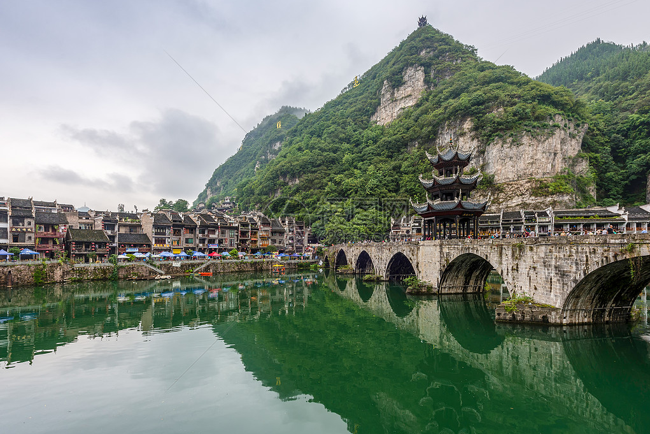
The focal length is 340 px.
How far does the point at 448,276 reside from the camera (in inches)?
1287

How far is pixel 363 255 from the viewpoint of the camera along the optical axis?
194 feet

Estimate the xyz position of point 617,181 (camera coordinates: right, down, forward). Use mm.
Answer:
(62195, -7362, 70459)

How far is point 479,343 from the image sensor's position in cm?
1984

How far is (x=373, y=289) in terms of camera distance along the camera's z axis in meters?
43.2

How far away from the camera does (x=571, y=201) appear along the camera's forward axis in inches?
2513

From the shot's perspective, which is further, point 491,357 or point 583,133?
point 583,133

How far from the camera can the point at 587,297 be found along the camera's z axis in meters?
19.5

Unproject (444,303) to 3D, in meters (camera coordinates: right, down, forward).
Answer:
(10.87, 7.87, 30.38)

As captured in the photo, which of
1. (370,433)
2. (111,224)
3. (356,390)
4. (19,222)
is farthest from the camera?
(111,224)

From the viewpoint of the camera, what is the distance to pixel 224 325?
81.4ft

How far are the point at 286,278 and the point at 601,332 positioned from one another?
42811 mm

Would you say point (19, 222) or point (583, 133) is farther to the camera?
point (583, 133)

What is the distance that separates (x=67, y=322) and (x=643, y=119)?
10427 centimetres

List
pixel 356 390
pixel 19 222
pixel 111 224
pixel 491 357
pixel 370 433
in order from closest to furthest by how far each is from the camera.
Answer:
pixel 370 433, pixel 356 390, pixel 491 357, pixel 19 222, pixel 111 224

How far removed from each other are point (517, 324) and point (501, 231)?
3815cm

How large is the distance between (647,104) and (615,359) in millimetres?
90686

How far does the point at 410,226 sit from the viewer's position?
2799 inches

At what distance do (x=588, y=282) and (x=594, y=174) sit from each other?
6843 centimetres

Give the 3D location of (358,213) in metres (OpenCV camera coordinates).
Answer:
(7.50, -0.75, 75.74)

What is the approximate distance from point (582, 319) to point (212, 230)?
68.1m

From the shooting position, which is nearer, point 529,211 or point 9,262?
point 9,262

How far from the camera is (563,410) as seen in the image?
12.0 metres
